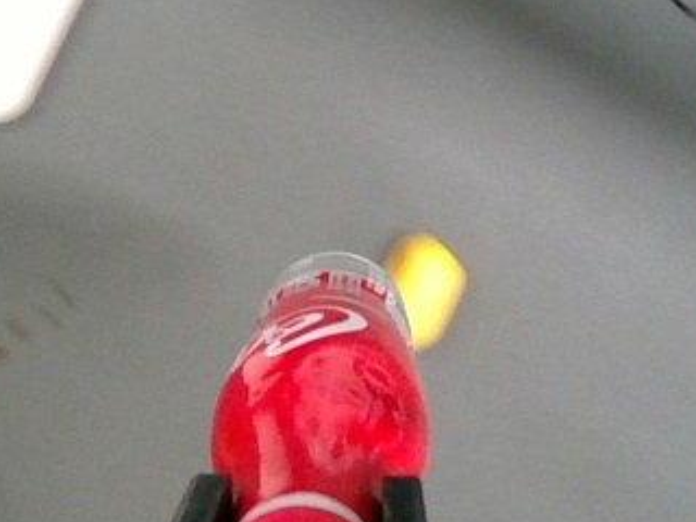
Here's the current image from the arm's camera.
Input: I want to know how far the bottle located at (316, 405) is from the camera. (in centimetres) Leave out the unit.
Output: 16.1
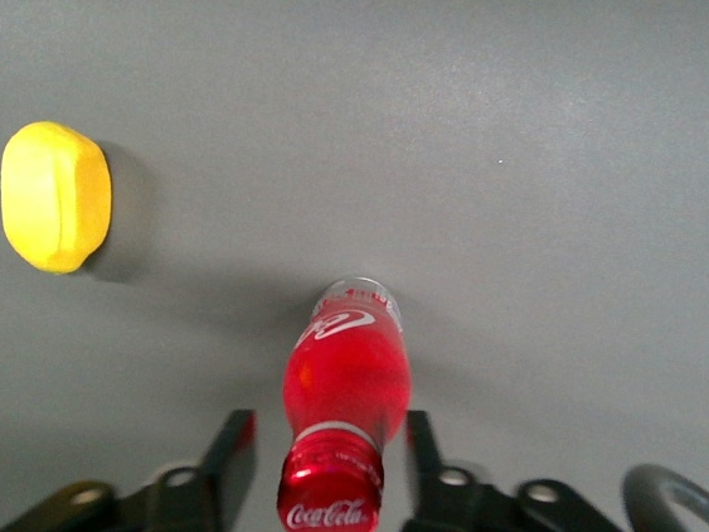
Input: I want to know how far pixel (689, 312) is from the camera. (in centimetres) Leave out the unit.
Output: 29.2
